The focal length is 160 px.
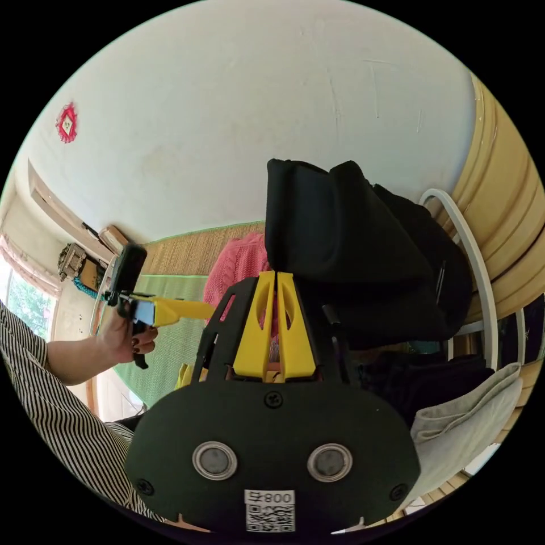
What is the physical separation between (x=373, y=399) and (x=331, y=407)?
17 millimetres

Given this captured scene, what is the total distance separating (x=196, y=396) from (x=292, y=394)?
3.4 centimetres

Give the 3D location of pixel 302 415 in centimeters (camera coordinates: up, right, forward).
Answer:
(-4.5, 0.9, 3.9)

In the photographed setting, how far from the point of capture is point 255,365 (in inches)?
2.39

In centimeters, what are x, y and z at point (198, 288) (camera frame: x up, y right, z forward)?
(-4.6, -31.4, 62.4)

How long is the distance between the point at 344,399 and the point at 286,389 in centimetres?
2.1

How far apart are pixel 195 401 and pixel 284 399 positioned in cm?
3.1

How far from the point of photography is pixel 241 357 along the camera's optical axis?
63 mm

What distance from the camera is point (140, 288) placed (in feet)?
2.379

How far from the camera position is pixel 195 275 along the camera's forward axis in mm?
661

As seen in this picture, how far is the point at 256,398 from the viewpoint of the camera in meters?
0.044

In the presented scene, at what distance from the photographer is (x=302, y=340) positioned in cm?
7.1

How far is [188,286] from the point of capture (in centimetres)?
63.5

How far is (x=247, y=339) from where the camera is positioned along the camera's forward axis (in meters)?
0.071

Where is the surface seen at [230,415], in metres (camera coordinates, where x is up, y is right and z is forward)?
(-0.044, -0.014, 0.039)

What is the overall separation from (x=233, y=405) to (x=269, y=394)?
0.013 m

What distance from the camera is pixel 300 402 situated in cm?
4.3
